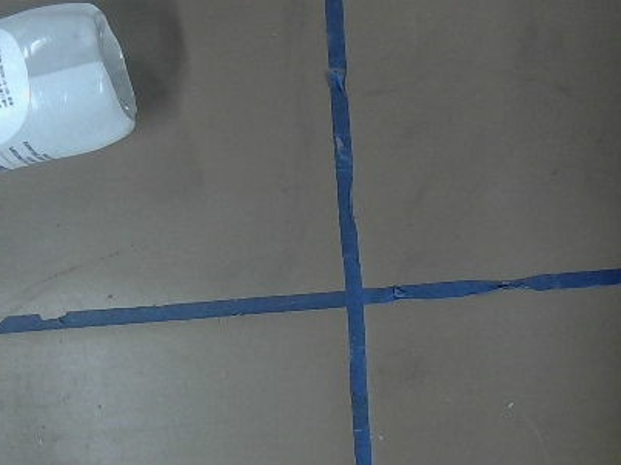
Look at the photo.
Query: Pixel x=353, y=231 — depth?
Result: 42.8 centimetres from the camera.
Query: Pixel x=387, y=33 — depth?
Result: 41.6 centimetres from the camera.
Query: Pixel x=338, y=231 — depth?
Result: 42.7 centimetres from the camera.
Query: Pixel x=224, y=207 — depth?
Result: 42.5 centimetres from the camera.
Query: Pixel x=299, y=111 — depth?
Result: 42.0 centimetres from the camera.
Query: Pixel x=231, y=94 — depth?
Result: 41.8 centimetres from the camera.
